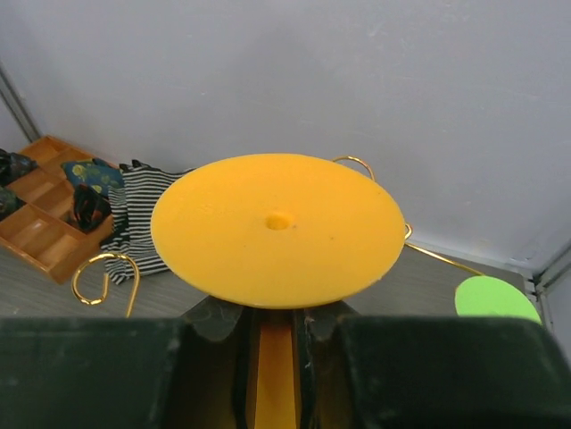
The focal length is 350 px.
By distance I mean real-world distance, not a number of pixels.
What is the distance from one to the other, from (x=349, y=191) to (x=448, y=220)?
621mm

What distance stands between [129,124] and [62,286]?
35.8 centimetres

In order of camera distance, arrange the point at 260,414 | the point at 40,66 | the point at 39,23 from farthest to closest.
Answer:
the point at 40,66, the point at 39,23, the point at 260,414

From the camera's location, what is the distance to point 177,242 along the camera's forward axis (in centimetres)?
9.8

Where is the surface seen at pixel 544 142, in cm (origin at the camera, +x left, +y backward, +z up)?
(-38.9, -51.0, 11.2)

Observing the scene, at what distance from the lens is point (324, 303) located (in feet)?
0.28

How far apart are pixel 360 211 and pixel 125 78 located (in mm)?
701

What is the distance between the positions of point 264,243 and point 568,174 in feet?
2.05

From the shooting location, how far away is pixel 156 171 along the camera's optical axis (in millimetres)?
759

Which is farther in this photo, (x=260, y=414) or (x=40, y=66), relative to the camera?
(x=40, y=66)

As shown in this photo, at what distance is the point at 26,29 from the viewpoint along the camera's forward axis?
0.66 metres

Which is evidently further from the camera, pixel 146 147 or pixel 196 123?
pixel 146 147

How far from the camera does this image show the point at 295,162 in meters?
0.14

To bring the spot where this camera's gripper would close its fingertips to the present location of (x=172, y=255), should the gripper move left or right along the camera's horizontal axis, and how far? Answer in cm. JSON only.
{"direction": "left", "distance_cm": 2.7}

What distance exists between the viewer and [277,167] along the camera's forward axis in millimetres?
139

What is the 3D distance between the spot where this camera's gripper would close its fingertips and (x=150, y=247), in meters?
0.58

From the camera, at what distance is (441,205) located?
65.2 centimetres

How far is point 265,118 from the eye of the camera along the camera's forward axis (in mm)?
638

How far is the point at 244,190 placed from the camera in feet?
0.41

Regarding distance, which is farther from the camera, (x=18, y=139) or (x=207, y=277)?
(x=18, y=139)

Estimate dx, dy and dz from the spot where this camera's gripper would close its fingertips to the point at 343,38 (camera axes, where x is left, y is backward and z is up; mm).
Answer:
(-92, -350, 275)

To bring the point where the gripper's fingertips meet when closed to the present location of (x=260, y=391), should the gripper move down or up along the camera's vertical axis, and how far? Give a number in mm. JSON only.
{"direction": "down", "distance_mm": 38}

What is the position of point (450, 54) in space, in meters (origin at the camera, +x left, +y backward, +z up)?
(-0.229, -0.469, 0.221)

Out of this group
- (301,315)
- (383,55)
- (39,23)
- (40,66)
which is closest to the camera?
(301,315)

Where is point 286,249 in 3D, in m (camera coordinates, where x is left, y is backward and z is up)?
(-0.002, -0.100, -0.009)

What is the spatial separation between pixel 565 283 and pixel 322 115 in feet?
1.78

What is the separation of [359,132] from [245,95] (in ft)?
0.69
